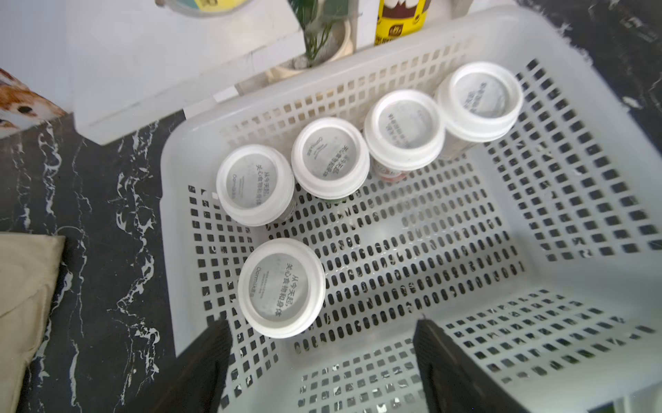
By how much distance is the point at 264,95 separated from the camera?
20.2 cm

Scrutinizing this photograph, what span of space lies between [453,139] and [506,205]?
102mm

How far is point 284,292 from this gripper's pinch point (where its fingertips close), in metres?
0.089

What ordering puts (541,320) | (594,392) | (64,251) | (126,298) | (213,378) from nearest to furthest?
(213,378), (594,392), (541,320), (126,298), (64,251)

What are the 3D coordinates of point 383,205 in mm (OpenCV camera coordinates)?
(69, 4, 269)

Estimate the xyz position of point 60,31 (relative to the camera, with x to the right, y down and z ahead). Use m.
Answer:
(-0.333, -0.201, 0.291)

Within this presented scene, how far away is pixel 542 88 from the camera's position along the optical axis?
20.3cm

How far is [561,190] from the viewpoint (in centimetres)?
20.5

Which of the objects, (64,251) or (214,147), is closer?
(214,147)

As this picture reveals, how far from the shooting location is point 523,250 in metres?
0.243

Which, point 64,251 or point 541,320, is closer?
point 541,320

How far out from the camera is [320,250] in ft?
0.855

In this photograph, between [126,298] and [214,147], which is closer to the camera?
[214,147]

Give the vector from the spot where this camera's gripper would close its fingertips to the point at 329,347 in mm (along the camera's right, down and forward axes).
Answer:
(6, 89, 142)

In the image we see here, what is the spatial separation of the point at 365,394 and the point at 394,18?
343 mm

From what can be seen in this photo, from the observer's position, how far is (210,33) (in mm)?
148

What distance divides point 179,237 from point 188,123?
0.307 ft

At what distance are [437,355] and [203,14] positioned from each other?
21.3 cm

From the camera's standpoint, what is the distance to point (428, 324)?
8.6cm

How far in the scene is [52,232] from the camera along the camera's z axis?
0.305 metres

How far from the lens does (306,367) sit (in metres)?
0.232

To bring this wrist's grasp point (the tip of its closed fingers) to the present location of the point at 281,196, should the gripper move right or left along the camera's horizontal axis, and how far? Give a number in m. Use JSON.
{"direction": "left", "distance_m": 0.037}

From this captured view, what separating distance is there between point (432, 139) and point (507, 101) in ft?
0.259

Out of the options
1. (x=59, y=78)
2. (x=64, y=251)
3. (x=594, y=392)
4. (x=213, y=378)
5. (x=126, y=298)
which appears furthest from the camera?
(x=59, y=78)

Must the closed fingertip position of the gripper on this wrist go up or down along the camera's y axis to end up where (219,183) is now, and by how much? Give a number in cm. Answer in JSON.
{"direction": "up", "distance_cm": 6.5}

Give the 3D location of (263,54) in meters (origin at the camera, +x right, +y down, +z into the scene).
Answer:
(-0.038, -0.086, 0.145)

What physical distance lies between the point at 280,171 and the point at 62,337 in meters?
0.326
